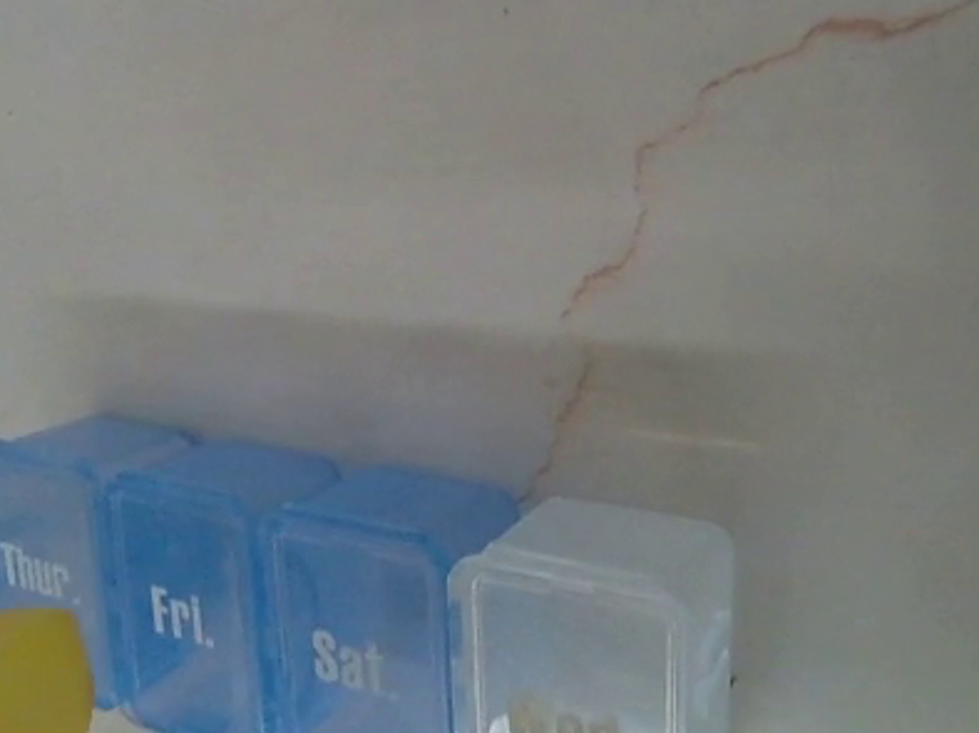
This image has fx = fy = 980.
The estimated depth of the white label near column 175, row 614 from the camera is 132 millimetres.
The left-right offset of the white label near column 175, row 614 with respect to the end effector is 49 millimetres to the left.
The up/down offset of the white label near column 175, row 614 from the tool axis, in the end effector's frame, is 24 millimetres down.
